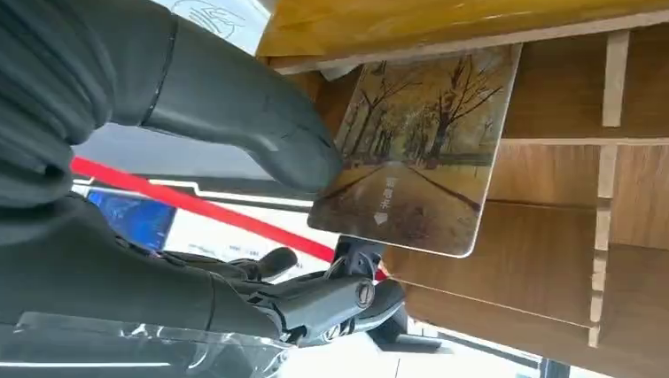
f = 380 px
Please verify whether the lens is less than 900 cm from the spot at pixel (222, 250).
yep
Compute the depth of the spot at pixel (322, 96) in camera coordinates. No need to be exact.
16 cm
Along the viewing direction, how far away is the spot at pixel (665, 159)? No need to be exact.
14 cm
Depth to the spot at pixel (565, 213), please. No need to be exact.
19 cm
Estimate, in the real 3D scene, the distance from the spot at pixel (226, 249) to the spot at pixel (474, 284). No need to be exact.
436 cm
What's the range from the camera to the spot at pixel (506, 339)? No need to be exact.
21 cm
